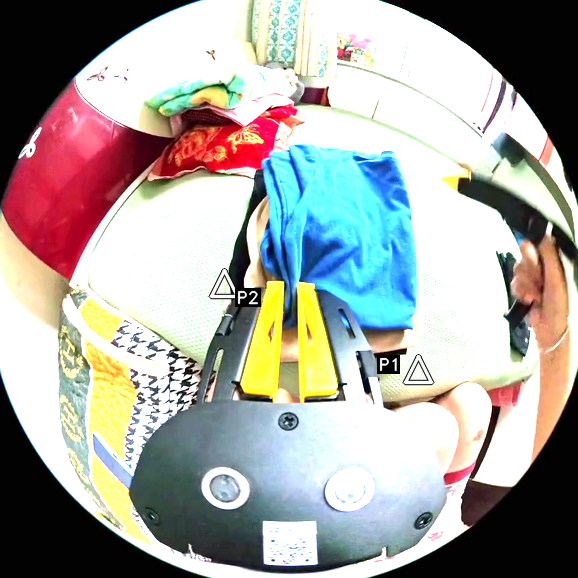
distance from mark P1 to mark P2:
410 millimeters.
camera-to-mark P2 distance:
280 millimeters.
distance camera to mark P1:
258 millimeters.
